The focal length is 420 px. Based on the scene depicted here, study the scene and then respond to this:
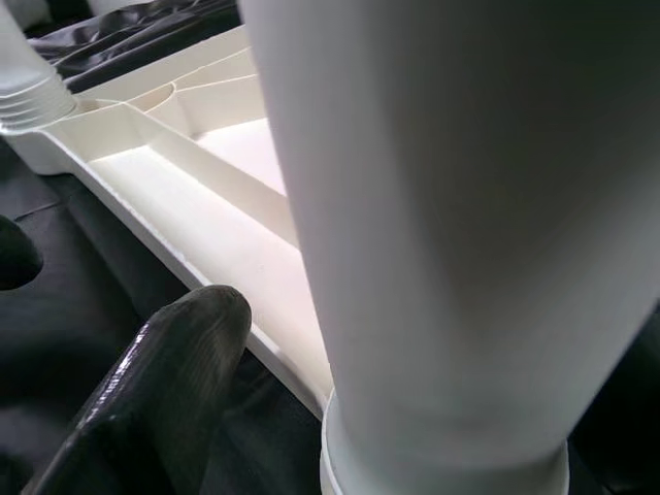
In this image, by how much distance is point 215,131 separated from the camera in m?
0.286

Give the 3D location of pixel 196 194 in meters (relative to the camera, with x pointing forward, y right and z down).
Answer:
(0.228, -0.073, -0.027)

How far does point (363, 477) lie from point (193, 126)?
0.880ft

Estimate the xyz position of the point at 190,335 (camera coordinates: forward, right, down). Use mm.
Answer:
(71, -24, 16)

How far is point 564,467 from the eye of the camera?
0.221 ft

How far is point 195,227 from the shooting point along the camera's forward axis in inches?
8.12

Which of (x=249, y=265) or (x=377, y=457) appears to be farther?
(x=249, y=265)

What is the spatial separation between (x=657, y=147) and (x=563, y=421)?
0.041 m

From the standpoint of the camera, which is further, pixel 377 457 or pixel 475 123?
pixel 377 457

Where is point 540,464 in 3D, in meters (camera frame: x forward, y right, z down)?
(0.065, 0.033, 0.035)

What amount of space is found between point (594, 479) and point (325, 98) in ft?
0.224

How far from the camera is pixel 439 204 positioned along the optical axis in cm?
4.7

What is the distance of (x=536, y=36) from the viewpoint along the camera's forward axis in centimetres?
3.7

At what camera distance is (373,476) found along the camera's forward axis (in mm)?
71

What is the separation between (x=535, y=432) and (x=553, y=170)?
0.040 metres

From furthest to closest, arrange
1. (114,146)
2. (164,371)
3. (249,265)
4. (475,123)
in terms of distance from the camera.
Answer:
1. (114,146)
2. (249,265)
3. (164,371)
4. (475,123)

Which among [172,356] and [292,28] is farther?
[172,356]

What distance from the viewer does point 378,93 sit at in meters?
0.042

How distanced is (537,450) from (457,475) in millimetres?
13

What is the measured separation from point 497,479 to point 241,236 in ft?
0.506

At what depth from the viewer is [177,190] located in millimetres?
234

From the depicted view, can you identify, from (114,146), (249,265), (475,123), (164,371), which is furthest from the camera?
(114,146)

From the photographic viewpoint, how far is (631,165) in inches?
1.62
